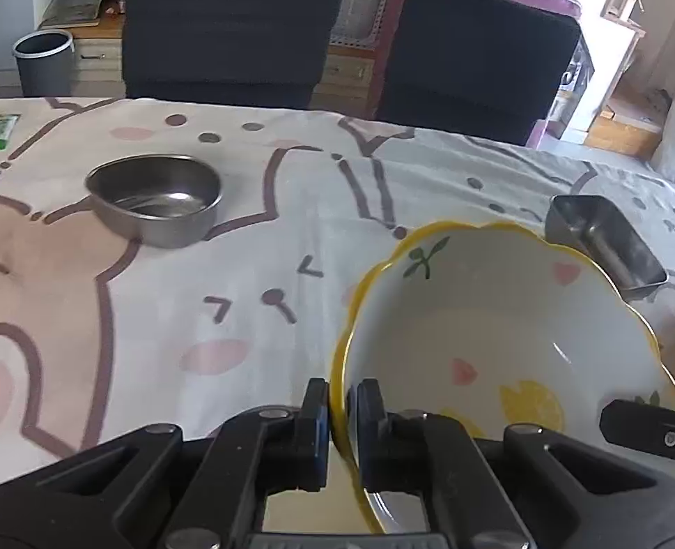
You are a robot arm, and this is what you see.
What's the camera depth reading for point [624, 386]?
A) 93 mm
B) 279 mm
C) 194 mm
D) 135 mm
C) 194 mm
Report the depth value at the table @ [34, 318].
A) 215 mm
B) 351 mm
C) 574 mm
B) 351 mm
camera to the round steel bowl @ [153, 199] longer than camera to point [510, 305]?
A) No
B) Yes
B) Yes
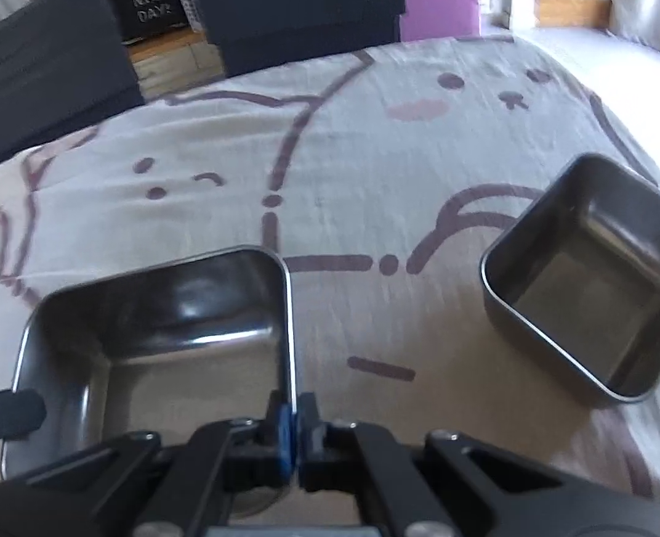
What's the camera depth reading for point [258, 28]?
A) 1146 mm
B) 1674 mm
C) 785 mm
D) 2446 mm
C) 785 mm
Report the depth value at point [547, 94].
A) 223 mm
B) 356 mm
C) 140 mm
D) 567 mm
B) 356 mm
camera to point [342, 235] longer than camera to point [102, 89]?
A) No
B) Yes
A) No
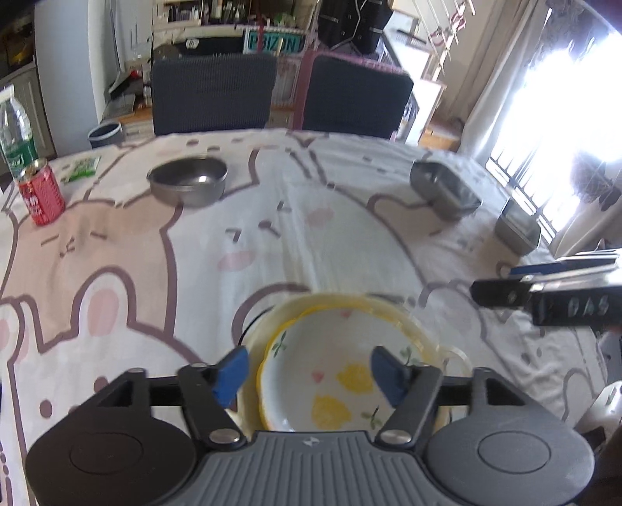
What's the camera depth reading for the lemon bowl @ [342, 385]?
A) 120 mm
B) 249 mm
B) 249 mm
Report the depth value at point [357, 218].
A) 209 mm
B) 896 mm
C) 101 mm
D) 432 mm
D) 432 mm
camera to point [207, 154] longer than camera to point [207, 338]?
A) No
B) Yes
B) Yes
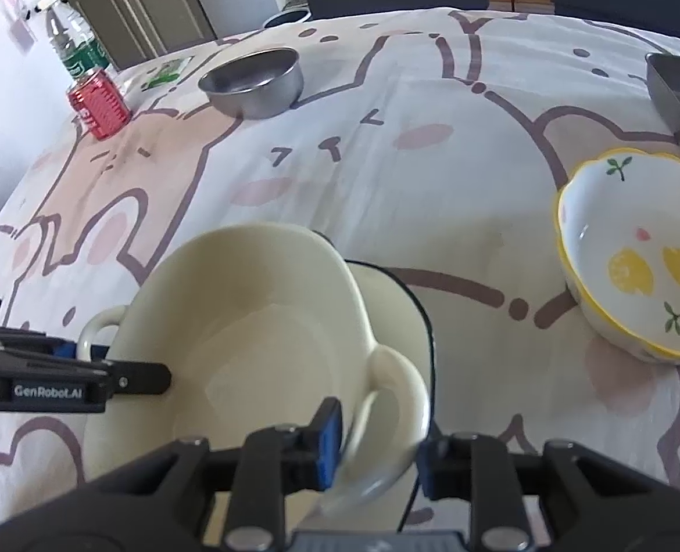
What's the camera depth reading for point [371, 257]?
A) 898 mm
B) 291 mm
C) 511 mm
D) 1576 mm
B) 291 mm
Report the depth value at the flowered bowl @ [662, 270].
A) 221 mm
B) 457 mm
A) 221 mm
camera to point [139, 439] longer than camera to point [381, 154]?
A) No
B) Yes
A) No
